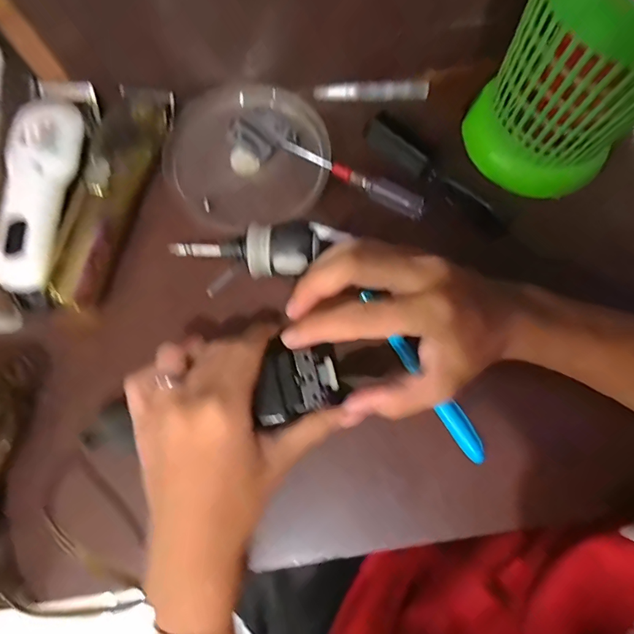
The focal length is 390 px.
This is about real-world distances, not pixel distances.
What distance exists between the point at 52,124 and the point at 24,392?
196 mm

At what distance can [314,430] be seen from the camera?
241 mm

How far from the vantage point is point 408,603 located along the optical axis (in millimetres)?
297

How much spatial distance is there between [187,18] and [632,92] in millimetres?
290

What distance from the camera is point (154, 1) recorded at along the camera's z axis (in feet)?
0.869

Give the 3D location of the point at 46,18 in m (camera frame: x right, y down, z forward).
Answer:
(-0.180, -0.199, 0.263)

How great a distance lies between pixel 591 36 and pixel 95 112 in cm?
34.8

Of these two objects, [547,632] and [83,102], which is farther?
[83,102]

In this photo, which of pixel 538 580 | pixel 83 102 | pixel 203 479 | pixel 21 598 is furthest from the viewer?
pixel 83 102

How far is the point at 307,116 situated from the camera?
332mm

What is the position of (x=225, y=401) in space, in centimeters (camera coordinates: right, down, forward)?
(-4.8, 4.4, 20.6)

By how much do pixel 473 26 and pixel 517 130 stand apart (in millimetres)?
98

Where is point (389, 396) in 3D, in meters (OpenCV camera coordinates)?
(0.042, 0.045, 0.225)

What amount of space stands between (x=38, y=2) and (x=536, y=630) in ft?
1.701

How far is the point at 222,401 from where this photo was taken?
0.205m

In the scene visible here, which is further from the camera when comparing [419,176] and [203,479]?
[419,176]

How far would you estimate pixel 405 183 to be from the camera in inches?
13.16

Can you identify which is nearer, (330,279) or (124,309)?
(330,279)

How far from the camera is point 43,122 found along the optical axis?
28.8 cm

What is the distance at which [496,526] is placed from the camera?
28.9 centimetres

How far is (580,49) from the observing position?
8.44 inches

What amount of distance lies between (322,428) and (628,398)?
0.203 meters

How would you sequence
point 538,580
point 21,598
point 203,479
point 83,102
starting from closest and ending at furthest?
point 203,479, point 21,598, point 538,580, point 83,102
